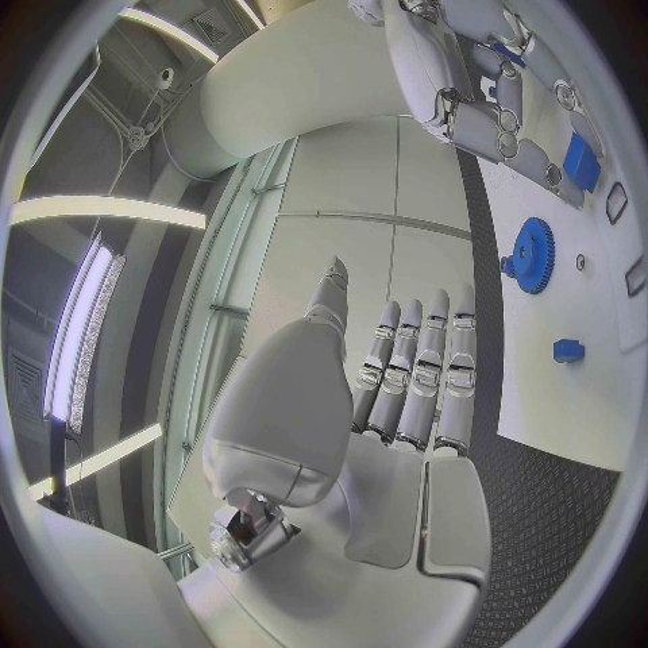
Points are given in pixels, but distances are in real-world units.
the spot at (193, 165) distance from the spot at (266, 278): 1.65 metres.
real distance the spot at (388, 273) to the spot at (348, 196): 0.58 metres.
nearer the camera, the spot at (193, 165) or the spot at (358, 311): The spot at (358, 311).
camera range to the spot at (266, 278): 1.32 metres.
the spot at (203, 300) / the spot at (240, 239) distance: 0.67 metres.
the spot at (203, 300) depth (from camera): 1.61 metres.
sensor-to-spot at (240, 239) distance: 1.81 metres.
